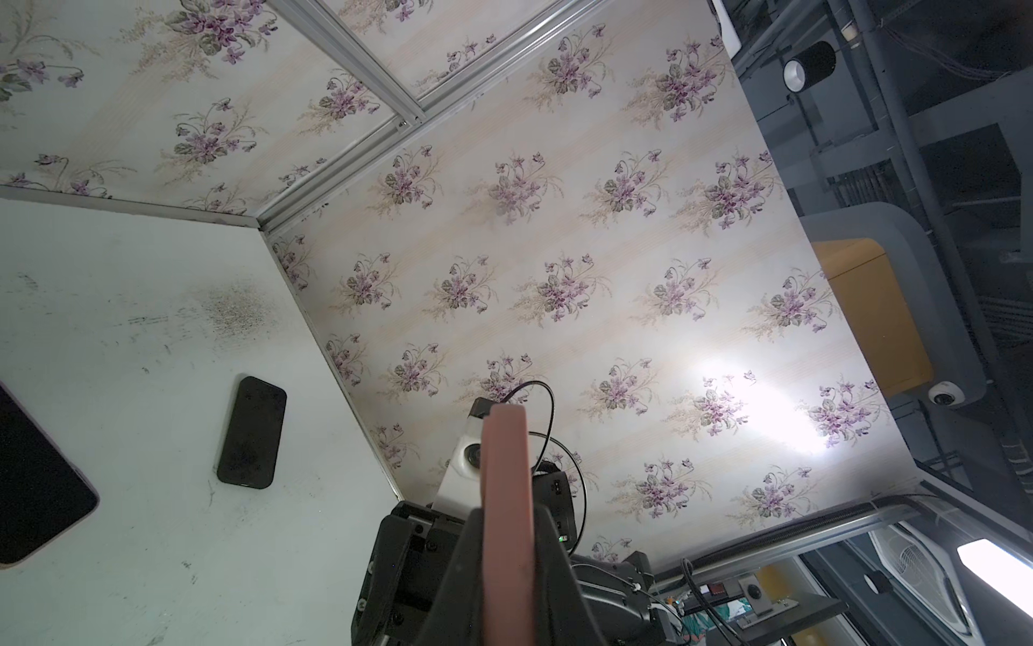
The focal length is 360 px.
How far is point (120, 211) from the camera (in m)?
0.53
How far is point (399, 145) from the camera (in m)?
0.75
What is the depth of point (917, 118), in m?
1.77
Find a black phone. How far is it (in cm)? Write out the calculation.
Position in the image: (249, 447)
Endpoints: (242, 485), (268, 383)
Span in the image = sqrt((268 - 242)^2 + (485 - 383)^2) = 105 px
Real span: about 14.8 cm
Distance from the camera = focal length * real span / span in the image = 360 * 14.8 / 105 = 50.7 cm
